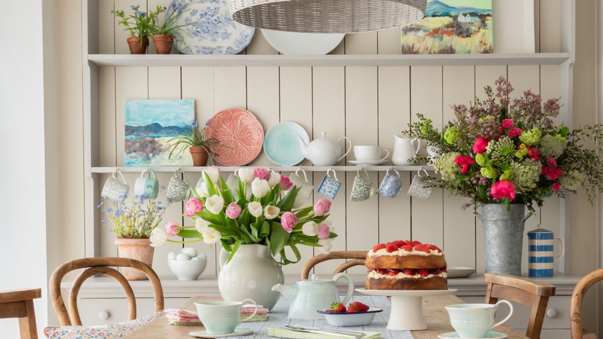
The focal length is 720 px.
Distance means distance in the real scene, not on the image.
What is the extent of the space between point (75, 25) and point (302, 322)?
2.09m

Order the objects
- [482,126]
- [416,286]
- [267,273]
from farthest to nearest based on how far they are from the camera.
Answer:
[482,126] > [267,273] > [416,286]

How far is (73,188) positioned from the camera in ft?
10.7

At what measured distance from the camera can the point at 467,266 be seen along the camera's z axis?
3.32m

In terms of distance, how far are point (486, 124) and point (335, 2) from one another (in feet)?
3.64

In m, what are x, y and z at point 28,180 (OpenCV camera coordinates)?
(-1.17, 0.05, 3.04)

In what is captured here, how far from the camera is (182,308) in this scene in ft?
6.90

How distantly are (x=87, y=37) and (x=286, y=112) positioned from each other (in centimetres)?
95

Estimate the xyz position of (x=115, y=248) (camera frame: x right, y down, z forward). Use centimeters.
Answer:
(-86, 36, 329)

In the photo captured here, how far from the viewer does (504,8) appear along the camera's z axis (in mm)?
3328

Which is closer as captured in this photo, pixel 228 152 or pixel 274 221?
pixel 274 221

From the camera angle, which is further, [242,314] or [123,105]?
[123,105]

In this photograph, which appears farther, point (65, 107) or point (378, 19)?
point (65, 107)

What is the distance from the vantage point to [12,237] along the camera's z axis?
3005 millimetres

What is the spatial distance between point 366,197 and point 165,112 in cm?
100

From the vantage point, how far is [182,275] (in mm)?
3039

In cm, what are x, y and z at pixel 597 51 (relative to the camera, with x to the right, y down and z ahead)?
(134, -53, 330)

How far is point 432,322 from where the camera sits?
177cm

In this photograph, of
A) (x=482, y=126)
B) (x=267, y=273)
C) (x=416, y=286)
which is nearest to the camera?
(x=416, y=286)

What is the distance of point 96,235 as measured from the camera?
3275mm

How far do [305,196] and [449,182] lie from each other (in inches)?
46.5

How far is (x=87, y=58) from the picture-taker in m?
3.12

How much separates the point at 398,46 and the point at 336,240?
951 millimetres
